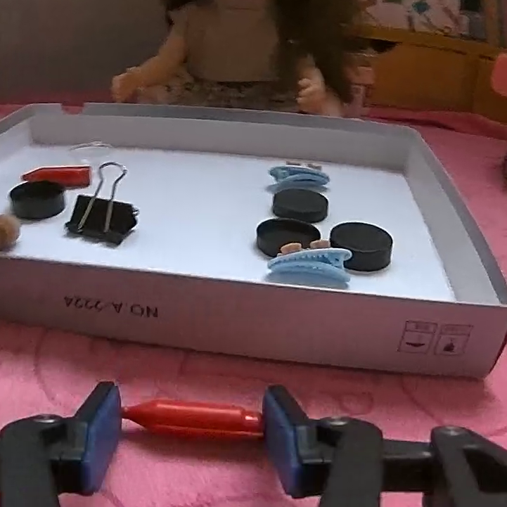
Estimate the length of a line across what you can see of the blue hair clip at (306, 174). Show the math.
Physical span ≈ 3.6 cm
Endpoints: (271, 176), (326, 174)
Span in the image = √((326 − 271)² + (176 − 174)²) = 55 px
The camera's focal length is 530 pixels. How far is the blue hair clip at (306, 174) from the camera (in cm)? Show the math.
Depth = focal length × physical span ÷ span in the image = 530 × 3.6 ÷ 55 = 34.7 cm
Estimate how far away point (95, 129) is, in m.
0.395
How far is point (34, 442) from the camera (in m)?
0.088
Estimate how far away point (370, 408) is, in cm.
17.5
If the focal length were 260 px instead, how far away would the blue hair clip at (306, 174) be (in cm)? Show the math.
Depth = focal length × physical span ÷ span in the image = 260 × 3.6 ÷ 55 = 17.0 cm
